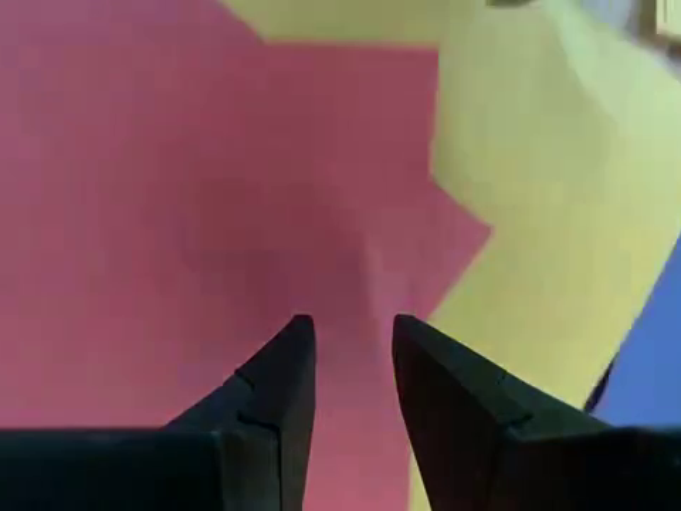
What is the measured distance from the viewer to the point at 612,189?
0.14 m

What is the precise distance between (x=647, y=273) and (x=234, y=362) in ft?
0.42

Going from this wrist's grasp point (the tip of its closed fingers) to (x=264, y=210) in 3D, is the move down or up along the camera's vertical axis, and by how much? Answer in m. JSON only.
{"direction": "up", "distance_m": 0.031}

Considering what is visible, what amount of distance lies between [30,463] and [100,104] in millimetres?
82

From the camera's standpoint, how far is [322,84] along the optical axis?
0.11 m

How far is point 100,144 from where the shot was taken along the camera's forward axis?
96mm

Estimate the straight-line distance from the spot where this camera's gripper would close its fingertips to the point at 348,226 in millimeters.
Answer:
28

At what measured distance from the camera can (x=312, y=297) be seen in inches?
4.55

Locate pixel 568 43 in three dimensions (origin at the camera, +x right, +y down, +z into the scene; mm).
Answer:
(62, -58, 128)

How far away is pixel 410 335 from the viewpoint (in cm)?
9.3

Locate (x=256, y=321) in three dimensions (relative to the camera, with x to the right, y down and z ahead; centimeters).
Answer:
(-2.1, 1.6, 11.2)

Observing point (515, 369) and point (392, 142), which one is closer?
point (392, 142)

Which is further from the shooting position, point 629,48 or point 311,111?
point 629,48

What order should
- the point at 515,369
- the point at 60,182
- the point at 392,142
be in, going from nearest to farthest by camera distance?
the point at 60,182, the point at 392,142, the point at 515,369

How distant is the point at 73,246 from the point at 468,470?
0.09 m

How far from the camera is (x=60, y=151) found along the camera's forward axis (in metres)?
0.09

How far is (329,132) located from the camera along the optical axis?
0.363 ft

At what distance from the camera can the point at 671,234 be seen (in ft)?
0.49

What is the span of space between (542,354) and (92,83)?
0.458 ft

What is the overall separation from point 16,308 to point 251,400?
0.218 feet

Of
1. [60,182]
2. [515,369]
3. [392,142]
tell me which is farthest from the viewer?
[515,369]

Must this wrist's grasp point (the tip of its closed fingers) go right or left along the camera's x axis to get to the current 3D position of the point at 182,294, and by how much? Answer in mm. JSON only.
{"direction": "left", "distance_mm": 41}

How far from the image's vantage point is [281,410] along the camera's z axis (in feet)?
0.20

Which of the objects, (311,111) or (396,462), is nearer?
(311,111)

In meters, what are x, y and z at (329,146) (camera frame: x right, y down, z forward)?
(-0.003, -0.026, 0.111)

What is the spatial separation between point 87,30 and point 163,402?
8.4cm

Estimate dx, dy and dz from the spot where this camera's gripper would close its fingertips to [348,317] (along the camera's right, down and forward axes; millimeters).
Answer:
(-3, -4, 10)
